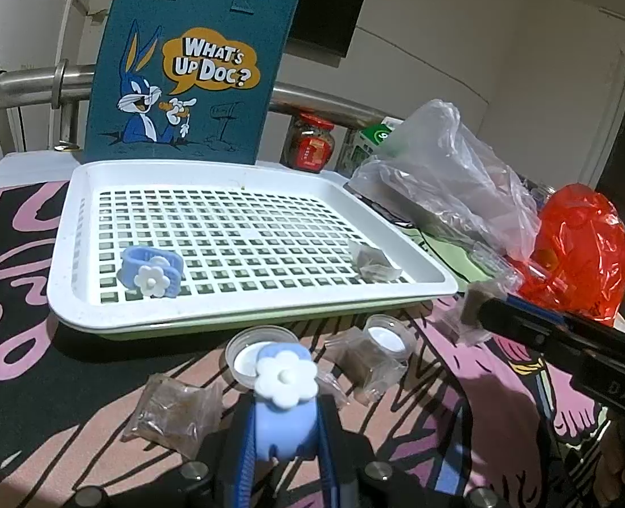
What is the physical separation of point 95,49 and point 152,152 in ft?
4.058

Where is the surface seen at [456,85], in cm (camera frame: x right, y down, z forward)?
(103.0, -123.6, 215.1)

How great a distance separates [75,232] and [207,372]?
0.129 m

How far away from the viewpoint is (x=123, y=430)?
0.419 feet

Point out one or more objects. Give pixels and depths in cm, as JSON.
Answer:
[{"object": "red plastic bag", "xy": [576, 253], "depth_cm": 40.9}, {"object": "white slotted tray", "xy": [109, 322], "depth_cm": 14.0}, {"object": "white flower", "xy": [283, 401], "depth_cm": 10.2}, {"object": "small brown packet", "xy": [371, 265], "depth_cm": 29.8}]

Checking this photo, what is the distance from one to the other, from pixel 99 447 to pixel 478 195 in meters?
0.567

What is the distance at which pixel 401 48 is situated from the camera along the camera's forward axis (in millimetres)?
1822

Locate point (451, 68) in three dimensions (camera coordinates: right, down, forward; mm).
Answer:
(960, -1318, 2046)

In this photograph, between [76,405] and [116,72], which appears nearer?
[76,405]

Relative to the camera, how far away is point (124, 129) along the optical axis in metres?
0.410

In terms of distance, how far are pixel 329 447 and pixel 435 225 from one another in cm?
47.1

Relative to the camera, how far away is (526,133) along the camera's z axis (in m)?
2.114

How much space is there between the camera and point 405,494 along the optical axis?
6.3cm

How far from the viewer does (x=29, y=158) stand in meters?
0.383

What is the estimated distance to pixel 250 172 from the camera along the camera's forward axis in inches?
16.15

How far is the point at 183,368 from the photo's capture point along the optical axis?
174 millimetres

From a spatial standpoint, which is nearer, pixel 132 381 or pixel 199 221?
pixel 132 381

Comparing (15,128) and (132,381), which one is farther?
(15,128)
